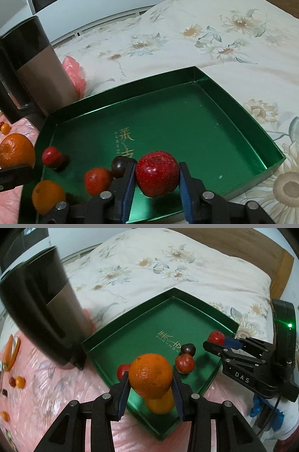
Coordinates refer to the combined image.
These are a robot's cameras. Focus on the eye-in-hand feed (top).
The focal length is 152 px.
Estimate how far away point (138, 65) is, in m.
0.348
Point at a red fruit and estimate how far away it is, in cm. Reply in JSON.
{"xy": [157, 173], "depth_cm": 9.9}
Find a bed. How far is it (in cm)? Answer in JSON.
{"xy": [247, 43], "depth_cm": 33.4}
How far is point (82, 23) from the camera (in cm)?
140.9
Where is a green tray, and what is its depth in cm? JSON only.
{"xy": [247, 119], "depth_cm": 15.7}
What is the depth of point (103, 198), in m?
0.073
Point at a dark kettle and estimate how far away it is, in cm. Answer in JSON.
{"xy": [30, 77], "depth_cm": 18.8}
